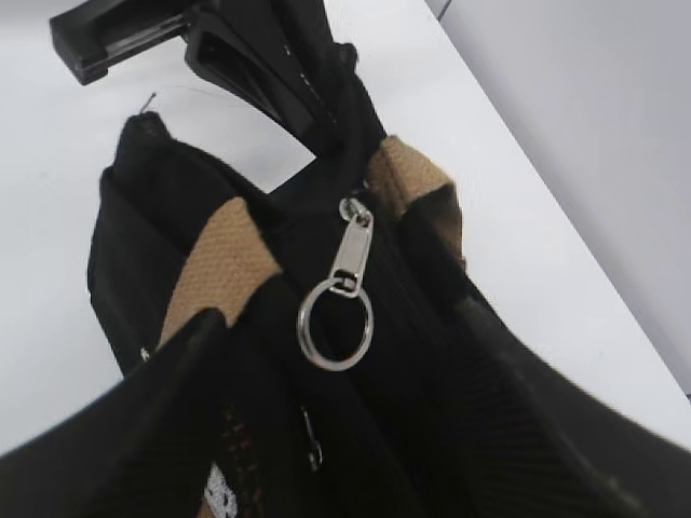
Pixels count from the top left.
In gripper terms, how much left/right and up/down until the tool tip points at the bag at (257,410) in centimeters?
Slide 2.2 cm left and 2.5 cm down.
Could you estimate how far the bag is from the camera in centimeters?
Depth: 13.9 cm.
